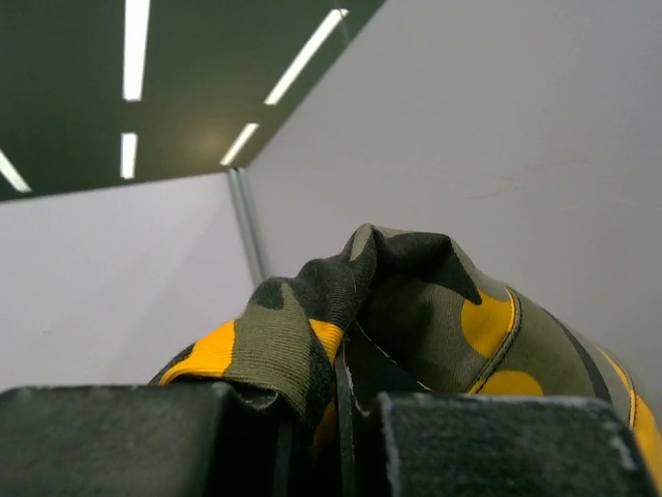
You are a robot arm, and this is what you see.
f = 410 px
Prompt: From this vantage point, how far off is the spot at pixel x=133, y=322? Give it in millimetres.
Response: 755 millimetres from the camera.

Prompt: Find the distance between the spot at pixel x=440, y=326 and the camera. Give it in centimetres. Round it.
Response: That's 14 centimetres.

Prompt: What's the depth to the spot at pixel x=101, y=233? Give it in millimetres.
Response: 767 millimetres from the camera.

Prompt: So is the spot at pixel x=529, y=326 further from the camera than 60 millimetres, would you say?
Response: Yes

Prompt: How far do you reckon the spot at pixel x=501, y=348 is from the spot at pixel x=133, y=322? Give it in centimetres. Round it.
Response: Approximately 76 centimetres.

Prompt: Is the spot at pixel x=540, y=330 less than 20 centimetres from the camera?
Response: Yes

